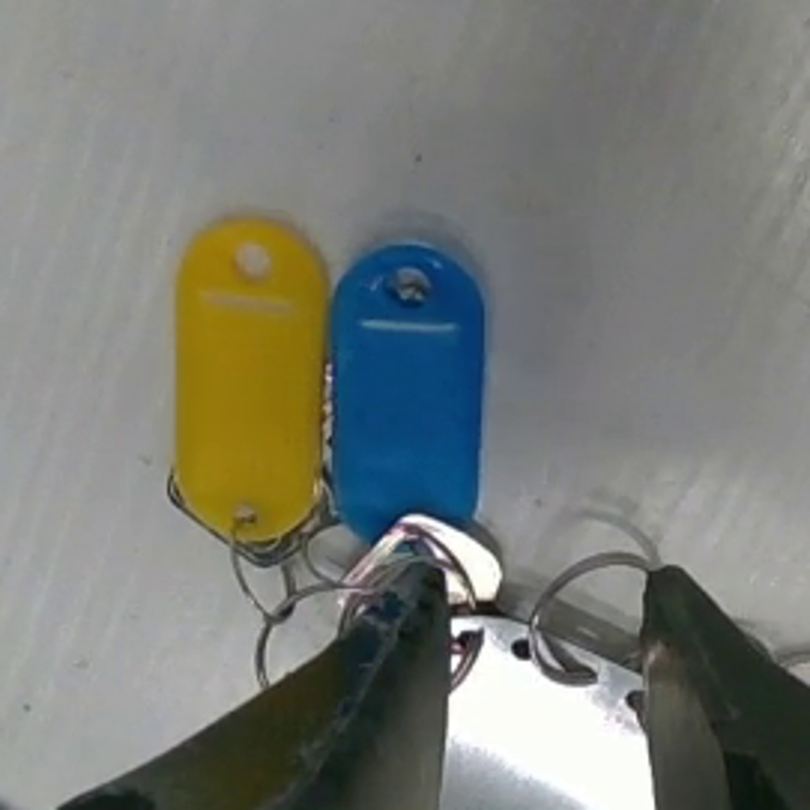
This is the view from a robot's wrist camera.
Q: Estimate the physical length of the blue-capped key at (410, 312) from the picture. [m]
A: At its longest, the blue-capped key at (410, 312) measures roughly 0.040 m.
Q: Could you tell me the width of the blue-capped key at (410, 312) (m)?
A: A grasp on the blue-capped key at (410, 312) requires a jaw opening of about 0.022 m.
Q: From end to end, how long is the yellow-capped key at (249, 291) (m)?
A: In the real world, the longest dimension of the yellow-capped key at (249, 291) is about 0.050 m.
Q: Estimate the true distance between the blue-capped key at (410, 312) and the yellow-capped key at (249, 291). [m]
A: In the real scene, the blue-capped key at (410, 312) and the yellow-capped key at (249, 291) are separated by 0.024 m, point to point.
Q: How wide is the yellow-capped key at (249, 291) from the gripper's point of view (m)?
A: The yellow-capped key at (249, 291) measures 0.022 m across.
Q: Depth of the yellow-capped key at (249, 291) from the viewer (m)?
A: The yellow-capped key at (249, 291) lies at roughly 0.167 m from the camera.
